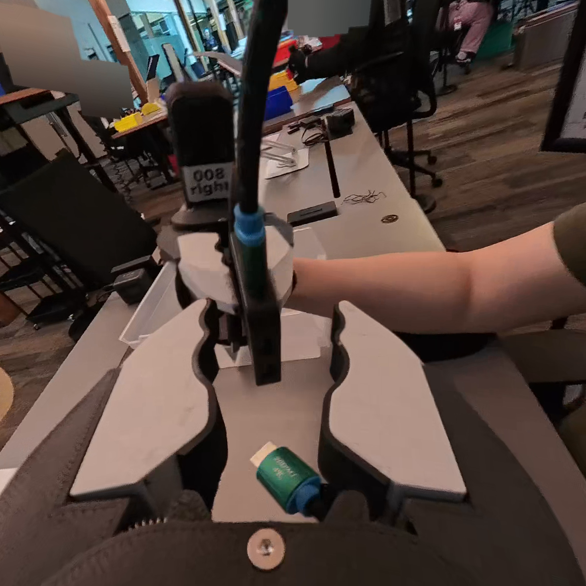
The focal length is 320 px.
(1) Please tell me whether point x=441, y=455 or point x=401, y=247 is farther from the camera.
Solution: point x=401, y=247
(2) Work out how far point x=559, y=258 is from point x=441, y=455. [centimeters] Number only.
Solution: 33.8
(3) Which one is farther, camera-wise: point x=540, y=222 or point x=556, y=160?
Solution: point x=556, y=160
(4) how far away is point x=40, y=166 from the camera in this shot
[centimeters] Number only.
Solution: 265.2
(5) What distance separates point x=401, y=247 from point x=40, y=166? [centimeters] Number only.
Solution: 320.2
(6) So is point x=312, y=263 further from the camera than 80 cm, would you say? Answer yes or no.
Solution: No
(7) please estimate depth for point x=559, y=258
[centimeters] Number only.
Solution: 31.8
(8) Q: distance between point x=556, y=160 and point x=312, y=263? [centimeters] Number only.
Solution: 237.6
